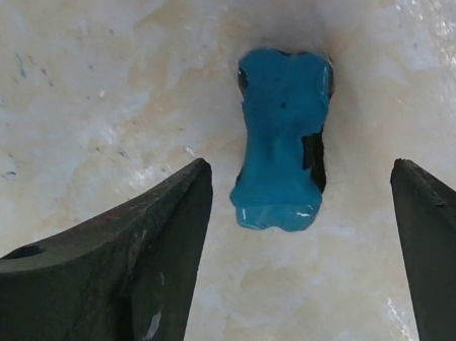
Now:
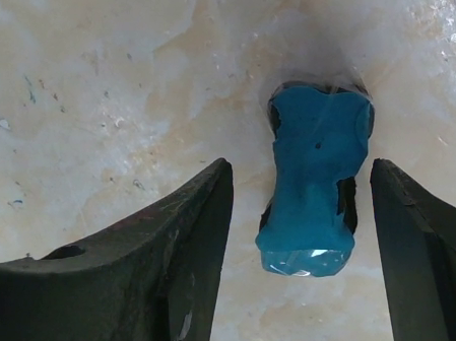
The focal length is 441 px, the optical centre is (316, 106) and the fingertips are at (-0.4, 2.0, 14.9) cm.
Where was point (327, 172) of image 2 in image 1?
[292, 128]
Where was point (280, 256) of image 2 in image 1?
[253, 211]
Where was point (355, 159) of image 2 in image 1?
[318, 117]
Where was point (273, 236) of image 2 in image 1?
[245, 192]
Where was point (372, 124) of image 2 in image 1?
[332, 83]
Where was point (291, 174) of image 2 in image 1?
[260, 131]
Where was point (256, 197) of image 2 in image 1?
[232, 161]
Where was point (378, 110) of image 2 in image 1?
[338, 72]
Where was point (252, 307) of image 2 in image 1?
[233, 271]
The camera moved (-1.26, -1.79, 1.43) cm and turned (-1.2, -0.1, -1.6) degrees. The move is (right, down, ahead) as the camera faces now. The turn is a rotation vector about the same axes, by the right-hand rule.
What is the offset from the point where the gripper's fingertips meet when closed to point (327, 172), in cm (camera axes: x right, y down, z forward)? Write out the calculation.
Same point in image 1: (292, 128)
Lens distortion: small
Corrected for the turn = (292, 128) rotated by (1.2, 0.1, 1.6) degrees = (292, 118)
Parallax in y = 118 − 172 = -54 px
Pixels from centre = 118 − 106 = 12 px
Depth = (focal length × move down − pixels from centre × move ahead) ÷ parallax = (441 × (-1.79) − 12 × 1.43) ÷ (-54) = (-789.39 − 17.16) ÷ (-54) = -806.55 ÷ (-54) = 14.9 cm
Right of the camera = (x − centre x) × depth ÷ focal length = (327 − 316) × 14.9 ÷ 441 = 0.4 cm
Down from the camera = (y − centre y) × depth ÷ focal length = (172 − 106) × 14.9 ÷ 441 = 2.2 cm
From the fingertips = (right, down, depth) − fingertips = (0.4, 2.2, 14.9) − (-0.4, 2.0, 14.9) = (0.8, 0.2, 0.0) cm
Between the fingers? yes
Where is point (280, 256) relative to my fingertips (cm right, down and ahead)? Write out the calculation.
Same point in image 1: (253, 211)
Lens distortion: small
Corrected for the turn = (253, 211) rotated by (1.2, 0.1, 1.6) degrees = (251, 199)
Parallax in y = 199 − 256 = -57 px
Pixels from centre = 199 − 106 = 93 px
Depth = (focal length × move down − pixels from centre × move ahead) ÷ parallax = (441 × (-1.79) − 93 × 1.43) ÷ (-57) = (-789.39 − 132.99) ÷ (-57) = -922.38 ÷ (-57) = 16.2 cm
Right of the camera = (x − centre x) × depth ÷ focal length = (280 − 316) × 16.2 ÷ 441 = -1.3 cm
Down from the camera = (y − centre y) × depth ÷ focal length = (256 − 106) × 16.2 ÷ 441 = 5.5 cm
From the fingertips = (right, down, depth) − fingertips = (-1.3, 5.5, 16.2) − (-0.4, 2.0, 14.9) = (-0.9, 3.5, 1.3) cm
Between the fingers? no
